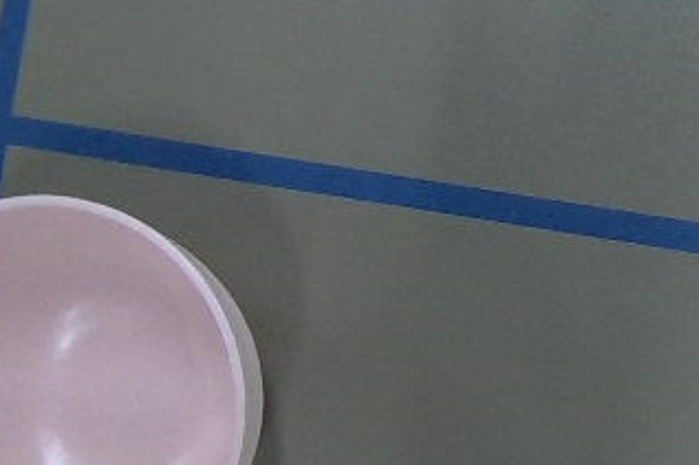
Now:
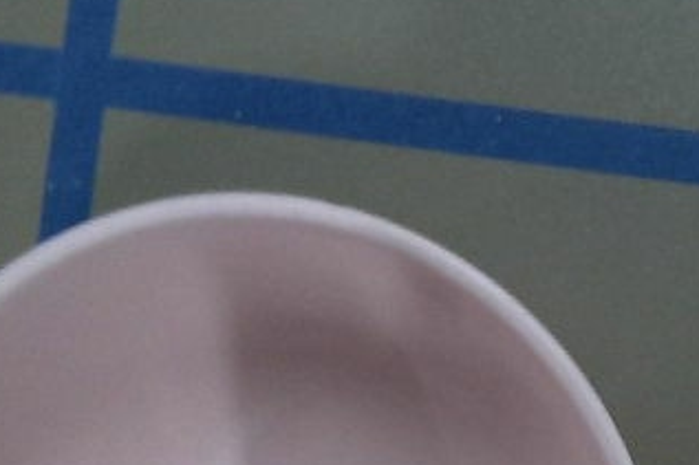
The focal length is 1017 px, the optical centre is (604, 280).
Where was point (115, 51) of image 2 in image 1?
[15, 112]
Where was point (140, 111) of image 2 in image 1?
[27, 147]
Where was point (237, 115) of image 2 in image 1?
[82, 151]
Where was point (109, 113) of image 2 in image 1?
[10, 148]
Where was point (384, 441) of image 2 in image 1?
[154, 338]
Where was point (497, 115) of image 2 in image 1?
[229, 154]
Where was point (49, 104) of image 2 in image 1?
out of view
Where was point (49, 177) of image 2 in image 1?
out of view
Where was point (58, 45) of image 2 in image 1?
out of view
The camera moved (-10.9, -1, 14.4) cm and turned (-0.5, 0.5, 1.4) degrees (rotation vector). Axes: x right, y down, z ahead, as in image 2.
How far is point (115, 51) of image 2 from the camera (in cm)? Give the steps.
Same point in image 1: (15, 112)
Lens distortion: small
With the camera's turn undone = (15, 112) rotated by (0.5, -0.5, -1.4) degrees = (-2, 117)
Disparity in x = -2 - 115 = -117 px
Pixels from centre = -2 - 604 = -606 px
Depth = (focal length * move right - pixels from centre * move ahead) / disparity = (1017 * (-10.9) - (-606) * 14.4) / (-117) = (-11085.3 - (-8726.4)) / (-117) = -2358.9 / (-117) = 20.2 cm
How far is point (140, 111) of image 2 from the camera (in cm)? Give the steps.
Same point in image 1: (27, 147)
Lens distortion: small
With the camera's turn undone = (27, 147) rotated by (0.5, -0.5, -1.4) degrees = (11, 152)
Disparity in x = 11 - 140 = -129 px
Pixels from centre = 11 - 604 = -593 px
Depth = (focal length * move right - pixels from centre * move ahead) / disparity = (1017 * (-10.9) - (-593) * 14.4) / (-129) = (-11085.3 - (-8539.2)) / (-129) = -2546.1 / (-129) = 19.7 cm
